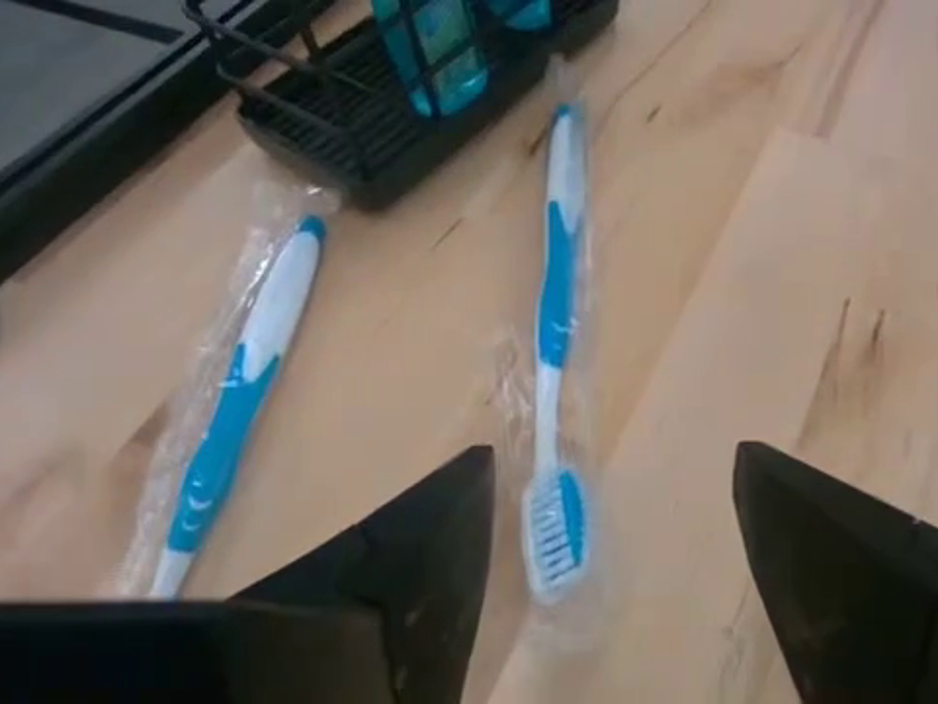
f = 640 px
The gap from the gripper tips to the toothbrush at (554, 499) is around 43 mm.
